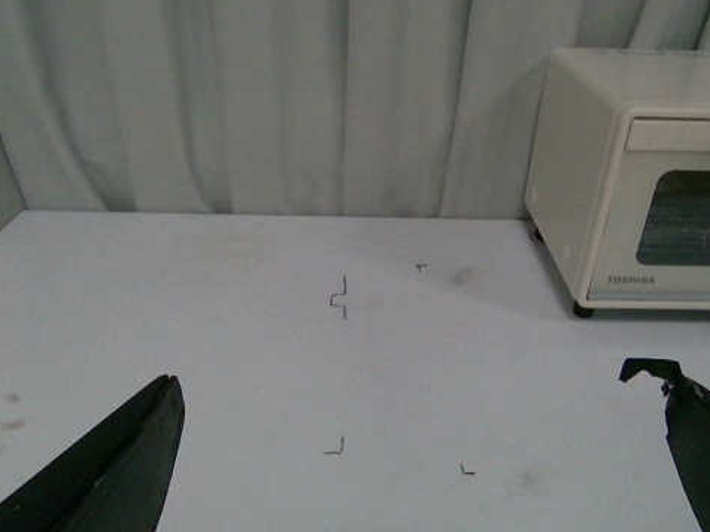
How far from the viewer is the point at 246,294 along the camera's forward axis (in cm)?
57.9

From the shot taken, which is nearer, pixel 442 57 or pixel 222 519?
pixel 222 519

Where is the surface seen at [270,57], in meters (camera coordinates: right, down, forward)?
(-0.084, -0.207, 0.586)

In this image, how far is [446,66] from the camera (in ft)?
1.936

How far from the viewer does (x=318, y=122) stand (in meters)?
0.630

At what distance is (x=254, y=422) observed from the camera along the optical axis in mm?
444

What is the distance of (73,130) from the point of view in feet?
2.108

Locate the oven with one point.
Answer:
(689, 179)

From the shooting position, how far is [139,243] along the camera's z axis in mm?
658

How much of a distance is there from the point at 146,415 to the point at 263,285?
20.09 inches

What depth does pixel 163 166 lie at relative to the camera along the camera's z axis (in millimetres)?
654

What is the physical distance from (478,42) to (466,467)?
15.49 inches

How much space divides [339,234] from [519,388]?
0.284 metres

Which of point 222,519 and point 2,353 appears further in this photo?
point 2,353

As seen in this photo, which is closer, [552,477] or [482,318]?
[552,477]

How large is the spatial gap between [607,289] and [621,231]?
0.195ft

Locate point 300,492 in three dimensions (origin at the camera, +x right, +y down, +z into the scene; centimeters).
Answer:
(-3.6, 14.9, 39.2)

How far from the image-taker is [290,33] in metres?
0.577
